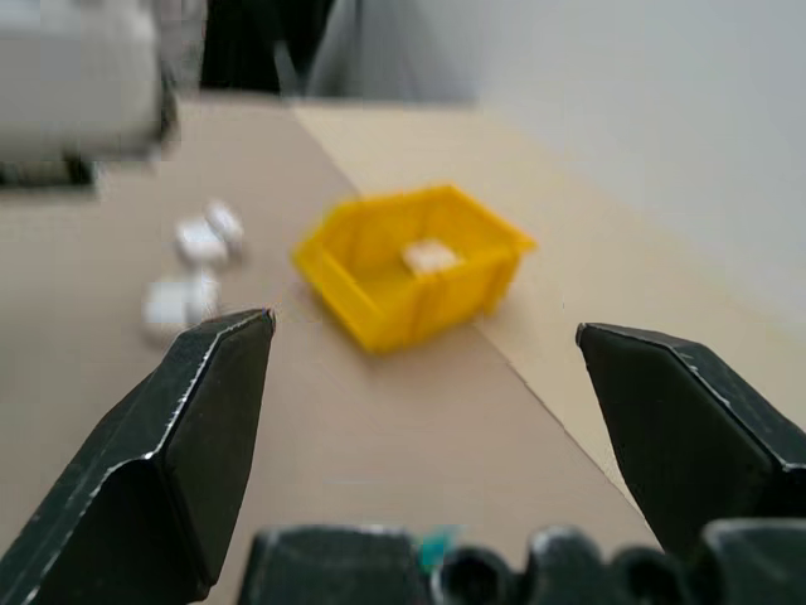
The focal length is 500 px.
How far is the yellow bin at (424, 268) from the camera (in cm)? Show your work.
Actual size ≈ 13.9 cm
Edges: (356, 200), (471, 316)
Size in pixels = √((471 - 356)² + (316 - 200)²) = 163 px
Distance = focal length · actual size / size in pixels = 500 · 13.9 / 163 = 42.6 cm
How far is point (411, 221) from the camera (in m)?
0.458
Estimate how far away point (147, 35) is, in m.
0.106
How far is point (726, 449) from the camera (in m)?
0.062
